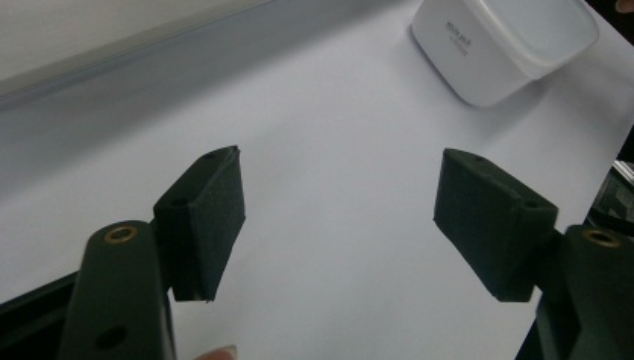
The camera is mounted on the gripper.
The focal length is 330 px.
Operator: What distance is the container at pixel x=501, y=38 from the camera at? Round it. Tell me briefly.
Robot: The camera is 22 centimeters from the container at pixel x=501, y=38.
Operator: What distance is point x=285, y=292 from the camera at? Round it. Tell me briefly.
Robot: I'd estimate 17 centimeters.
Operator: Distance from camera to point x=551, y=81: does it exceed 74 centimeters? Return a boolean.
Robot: False
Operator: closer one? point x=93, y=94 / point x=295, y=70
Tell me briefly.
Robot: Point x=93, y=94 is the nearer one.
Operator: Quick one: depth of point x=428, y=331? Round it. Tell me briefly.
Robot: It's about 19 centimeters away.
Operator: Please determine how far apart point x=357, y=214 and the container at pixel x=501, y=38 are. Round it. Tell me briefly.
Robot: The distance is about 16 centimeters.
